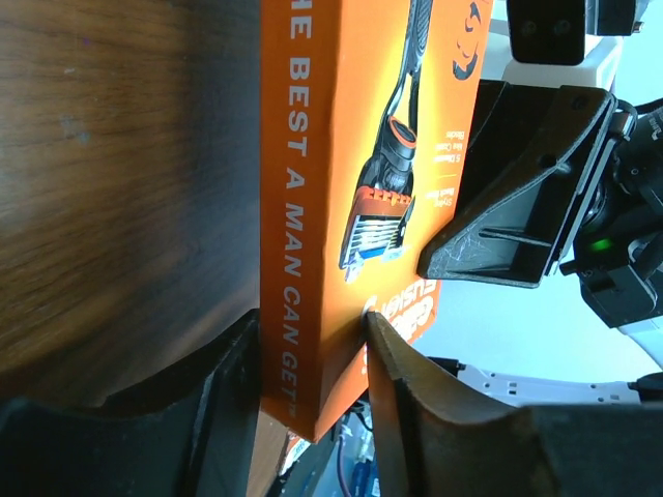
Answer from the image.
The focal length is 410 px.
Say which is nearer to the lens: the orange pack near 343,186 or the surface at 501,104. It's the orange pack near 343,186.
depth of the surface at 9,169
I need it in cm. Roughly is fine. 8 cm, roughly.
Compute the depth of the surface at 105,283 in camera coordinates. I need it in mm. That's 115 mm.
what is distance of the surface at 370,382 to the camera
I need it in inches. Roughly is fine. Looks like 5 in.
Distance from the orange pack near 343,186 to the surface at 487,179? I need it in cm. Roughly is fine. roughly 12 cm
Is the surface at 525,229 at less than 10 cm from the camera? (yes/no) No
